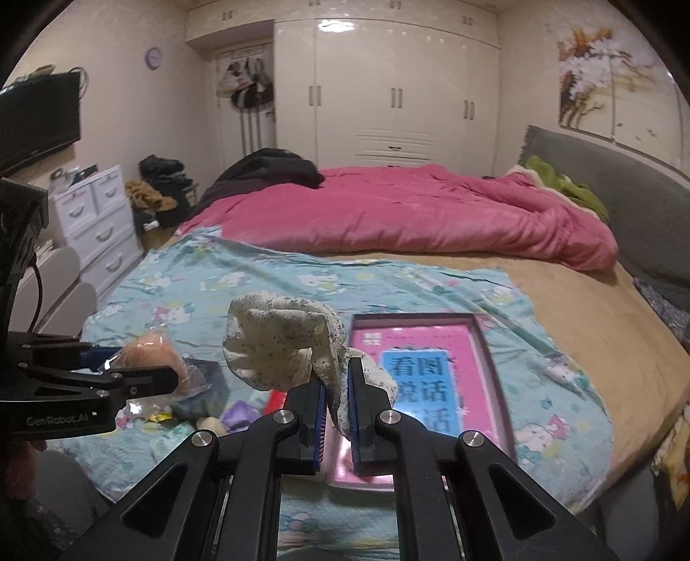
How far is the pink quilt seen at (x=410, y=216) away from the white speckled cloth seen at (x=276, y=345)?
69.3 centimeters.
Roughly how much farther back than the white speckled cloth seen at (x=276, y=345) is the pink quilt seen at (x=410, y=216)?
60.3 centimeters.
Compute the depth of the spot at pixel (x=199, y=341) in camera coordinates.
44.9 centimeters.
What's the depth of the spot at pixel (x=475, y=284) in this frame?
59.3 centimeters.
Which is farther from the spot the photo was taken from, the spot at pixel (x=519, y=445) or the spot at pixel (x=360, y=76)?
The spot at pixel (x=360, y=76).
what is distance of the spot at pixel (x=494, y=288) to the camera
58.4 centimeters.
